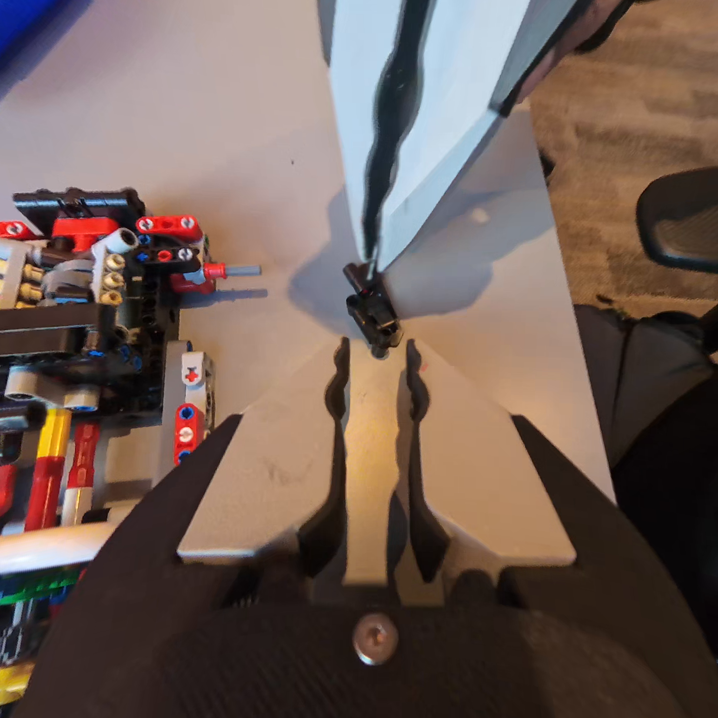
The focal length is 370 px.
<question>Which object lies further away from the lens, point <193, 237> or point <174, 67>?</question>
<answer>point <174, 67></answer>
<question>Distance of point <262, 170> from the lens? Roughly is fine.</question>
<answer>~8 in</answer>
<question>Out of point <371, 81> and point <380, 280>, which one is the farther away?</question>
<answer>point <380, 280></answer>
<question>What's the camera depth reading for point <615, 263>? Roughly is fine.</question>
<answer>~41 in</answer>
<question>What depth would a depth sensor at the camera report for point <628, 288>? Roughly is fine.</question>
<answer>~40 in</answer>
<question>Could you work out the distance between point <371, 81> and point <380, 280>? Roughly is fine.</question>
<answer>~3 in</answer>
